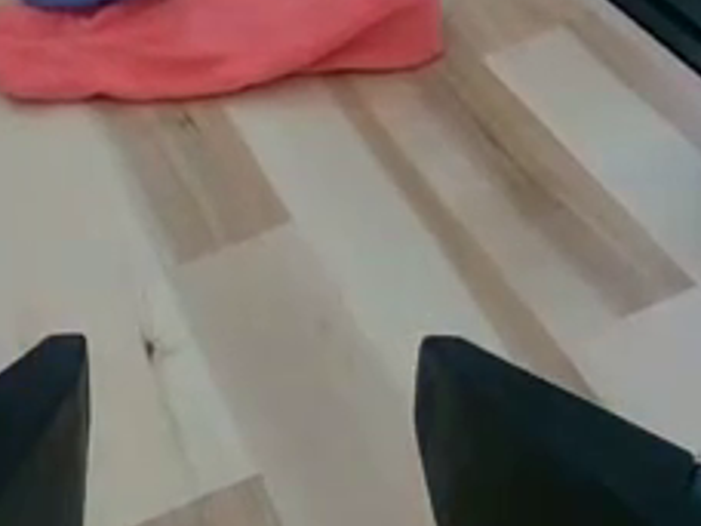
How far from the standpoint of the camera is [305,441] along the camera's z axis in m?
0.263

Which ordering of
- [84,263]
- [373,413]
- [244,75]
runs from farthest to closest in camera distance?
[244,75]
[84,263]
[373,413]

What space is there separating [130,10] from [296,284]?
0.450 feet

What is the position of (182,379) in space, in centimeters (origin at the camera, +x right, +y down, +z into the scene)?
(-4.7, 3.2, 27.5)

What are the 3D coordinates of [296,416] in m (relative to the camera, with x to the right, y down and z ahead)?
(-0.015, 0.040, 0.267)

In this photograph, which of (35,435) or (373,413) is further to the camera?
(373,413)

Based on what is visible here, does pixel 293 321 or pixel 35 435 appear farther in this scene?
pixel 293 321

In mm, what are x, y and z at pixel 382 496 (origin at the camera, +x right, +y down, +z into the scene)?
(7, 57, 254)

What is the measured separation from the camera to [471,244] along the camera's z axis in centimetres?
30.2

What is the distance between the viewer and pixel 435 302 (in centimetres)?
28.9

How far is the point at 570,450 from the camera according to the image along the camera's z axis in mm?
82

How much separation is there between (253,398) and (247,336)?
0.020 metres

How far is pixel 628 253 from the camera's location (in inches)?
11.75

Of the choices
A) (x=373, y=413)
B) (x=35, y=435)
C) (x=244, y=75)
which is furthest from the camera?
(x=244, y=75)

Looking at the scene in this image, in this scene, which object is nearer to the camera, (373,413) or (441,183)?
(373,413)

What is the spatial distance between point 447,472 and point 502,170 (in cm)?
22.6

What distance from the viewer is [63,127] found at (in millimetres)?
339

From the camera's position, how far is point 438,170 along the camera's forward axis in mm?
320

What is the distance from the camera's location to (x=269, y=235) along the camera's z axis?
0.306 meters

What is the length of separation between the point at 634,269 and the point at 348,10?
12.8 cm

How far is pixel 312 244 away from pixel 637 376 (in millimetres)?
96

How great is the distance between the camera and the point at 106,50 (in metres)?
0.349

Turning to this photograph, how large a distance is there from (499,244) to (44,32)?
18.4cm
